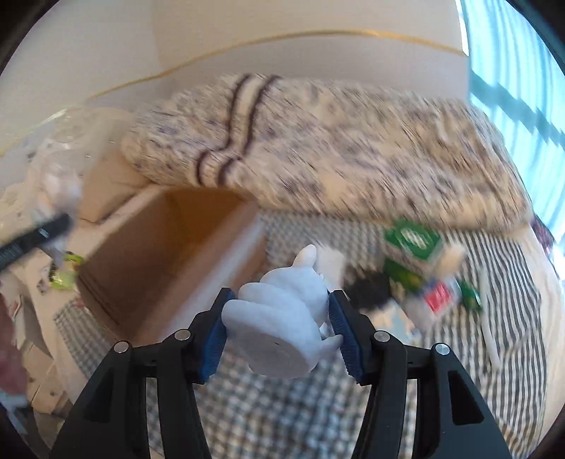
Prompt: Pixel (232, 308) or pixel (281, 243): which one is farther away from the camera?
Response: pixel (281, 243)

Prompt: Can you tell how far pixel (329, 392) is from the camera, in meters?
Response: 0.218

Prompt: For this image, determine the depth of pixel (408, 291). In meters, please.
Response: 0.312

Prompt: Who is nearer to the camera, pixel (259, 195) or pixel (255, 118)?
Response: pixel (259, 195)

